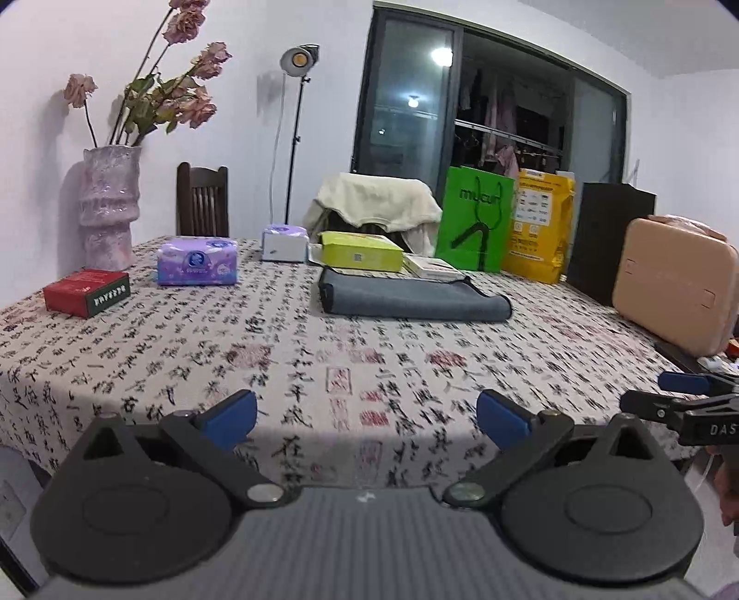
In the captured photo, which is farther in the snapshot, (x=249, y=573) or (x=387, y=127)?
(x=387, y=127)

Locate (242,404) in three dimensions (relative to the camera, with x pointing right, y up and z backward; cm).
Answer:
(-4.7, -3.6, -12.0)

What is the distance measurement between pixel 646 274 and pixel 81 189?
1.122 m

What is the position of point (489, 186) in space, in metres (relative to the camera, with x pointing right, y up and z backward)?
(0.314, 0.313, -0.812)

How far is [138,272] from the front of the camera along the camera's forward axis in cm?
53.7

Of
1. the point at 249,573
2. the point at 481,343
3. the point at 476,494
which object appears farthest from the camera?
the point at 481,343

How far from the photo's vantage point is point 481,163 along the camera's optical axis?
3188 mm

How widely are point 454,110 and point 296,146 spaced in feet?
3.746

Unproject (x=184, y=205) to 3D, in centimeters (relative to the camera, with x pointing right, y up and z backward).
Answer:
(-59.2, 33.3, -97.4)

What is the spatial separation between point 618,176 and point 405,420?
3.179 m

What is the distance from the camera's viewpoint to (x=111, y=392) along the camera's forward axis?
0.743ft

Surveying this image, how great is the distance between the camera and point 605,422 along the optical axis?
0.268 meters

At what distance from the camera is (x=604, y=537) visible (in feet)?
0.125

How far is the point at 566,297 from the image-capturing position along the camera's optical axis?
2.482 ft

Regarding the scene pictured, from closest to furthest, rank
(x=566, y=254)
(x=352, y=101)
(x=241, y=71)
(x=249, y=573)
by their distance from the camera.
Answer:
1. (x=249, y=573)
2. (x=566, y=254)
3. (x=241, y=71)
4. (x=352, y=101)

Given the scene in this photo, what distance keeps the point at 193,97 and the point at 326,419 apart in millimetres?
584

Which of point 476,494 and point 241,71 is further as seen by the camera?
point 241,71

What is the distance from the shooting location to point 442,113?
6.875 feet

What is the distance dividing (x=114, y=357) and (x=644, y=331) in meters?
0.900

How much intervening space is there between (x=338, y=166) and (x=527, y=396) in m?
2.008

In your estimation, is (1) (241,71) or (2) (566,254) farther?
(1) (241,71)

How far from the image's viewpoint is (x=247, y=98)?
1456 mm

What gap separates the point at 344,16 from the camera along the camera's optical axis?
66.60 inches
